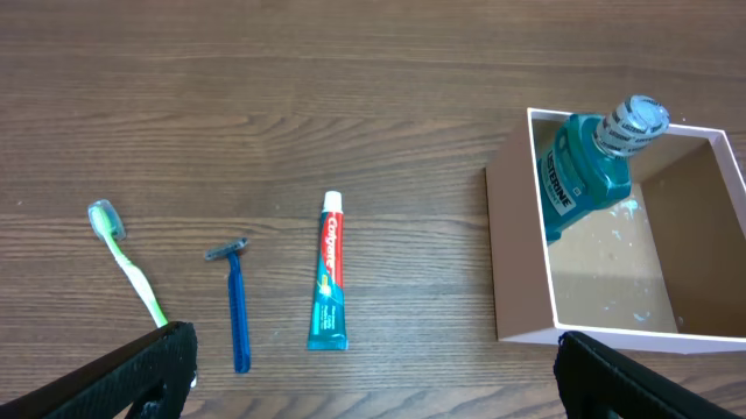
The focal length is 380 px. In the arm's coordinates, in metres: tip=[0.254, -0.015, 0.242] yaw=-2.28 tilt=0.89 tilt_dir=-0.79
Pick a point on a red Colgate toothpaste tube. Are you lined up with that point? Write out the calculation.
Red Colgate toothpaste tube: pixel (328, 336)
Spot straight below the gripper: (341, 370)
Gap right in the image ≈ -0.013 m
Gap up in the image ≈ 0.026 m
Image right, in the arm's axes = (cos(yaw), sin(yaw)) = (cos(-2.28), sin(-2.28)) = (-0.651, -0.759)
Image up, in the arm's axes = (-sin(yaw), cos(yaw)) = (0.759, -0.651)
Move = gap right × image right + gap up × image up = -0.013 × (-0.651, -0.759) + 0.026 × (0.759, -0.651) = (0.028, -0.007) m
Goal = tip + move = (0.254, -0.015) + (0.028, -0.007) = (0.282, -0.022) m
Distance to move = √(0.028² + (-0.007)²) = 0.029 m
Lined up (within 0.02 m)? 0.029 ≥ 0.02, so no
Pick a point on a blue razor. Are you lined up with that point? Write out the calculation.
Blue razor: pixel (229, 250)
Spot straight below the gripper: (341, 370)
Gap right in the image ≈ -0.108 m
Gap up in the image ≈ 0.100 m
Image right, in the arm's axes = (cos(yaw), sin(yaw)) = (cos(-2.28), sin(-2.28)) = (-0.651, -0.759)
Image up, in the arm's axes = (-sin(yaw), cos(yaw)) = (0.759, -0.651)
Move = gap right × image right + gap up × image up = -0.108 × (-0.651, -0.759) + 0.100 × (0.759, -0.651) = (0.146, 0.017) m
Goal = tip + move = (0.254, -0.015) + (0.146, 0.017) = (0.400, 0.002) m
Distance to move = √(0.146² + 0.017²) = 0.147 m
Lined up (within 0.02 m)? 0.147 ≥ 0.02, so no
